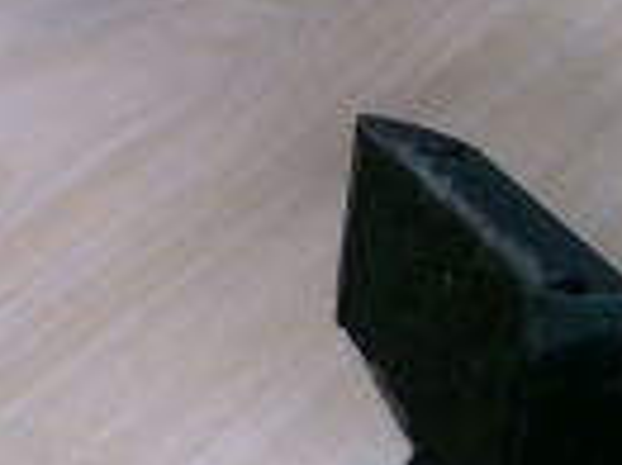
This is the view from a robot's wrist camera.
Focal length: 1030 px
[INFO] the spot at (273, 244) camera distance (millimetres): 315
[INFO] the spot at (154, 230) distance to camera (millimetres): 290
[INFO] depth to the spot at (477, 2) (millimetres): 426
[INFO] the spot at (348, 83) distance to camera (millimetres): 363
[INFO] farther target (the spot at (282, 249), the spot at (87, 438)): spot at (282, 249)
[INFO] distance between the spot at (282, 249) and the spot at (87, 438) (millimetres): 90
